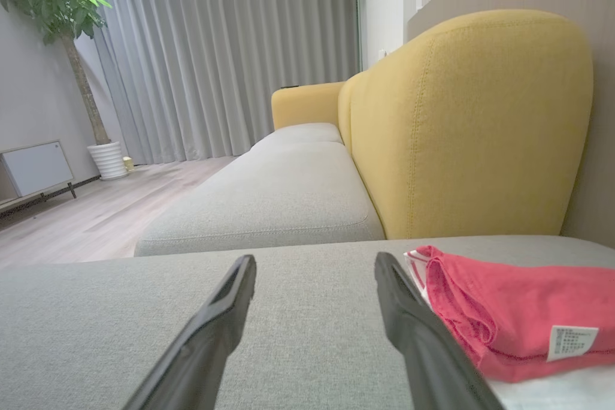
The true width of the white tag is 3 cm.
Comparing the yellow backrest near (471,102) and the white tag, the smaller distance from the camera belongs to the white tag.
